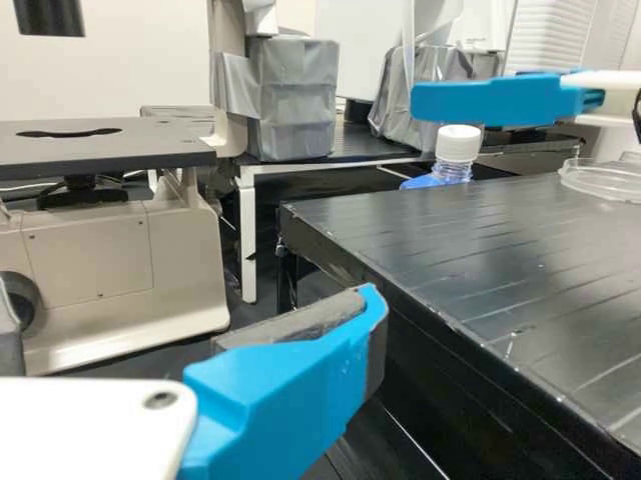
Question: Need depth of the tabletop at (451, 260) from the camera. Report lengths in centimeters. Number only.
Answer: 23.8

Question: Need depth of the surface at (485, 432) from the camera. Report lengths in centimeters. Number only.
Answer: 17.1

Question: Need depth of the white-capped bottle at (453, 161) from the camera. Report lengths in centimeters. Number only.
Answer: 41.0

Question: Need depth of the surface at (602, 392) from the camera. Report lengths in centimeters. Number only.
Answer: 14.5

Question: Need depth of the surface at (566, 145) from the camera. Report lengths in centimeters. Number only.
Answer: 68.4

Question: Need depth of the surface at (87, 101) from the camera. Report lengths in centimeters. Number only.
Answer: 90.7

